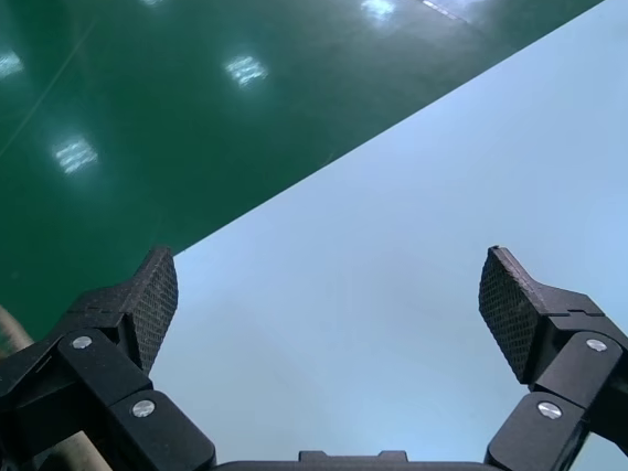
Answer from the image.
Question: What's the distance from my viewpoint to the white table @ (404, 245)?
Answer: 18.8 inches

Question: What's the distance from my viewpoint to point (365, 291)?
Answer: 17.7 inches

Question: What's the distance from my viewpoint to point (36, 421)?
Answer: 3.7 inches

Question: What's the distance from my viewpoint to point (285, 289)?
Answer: 17.5 inches

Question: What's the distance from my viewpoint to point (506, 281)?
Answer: 5.6 inches

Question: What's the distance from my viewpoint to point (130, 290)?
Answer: 5.0 inches

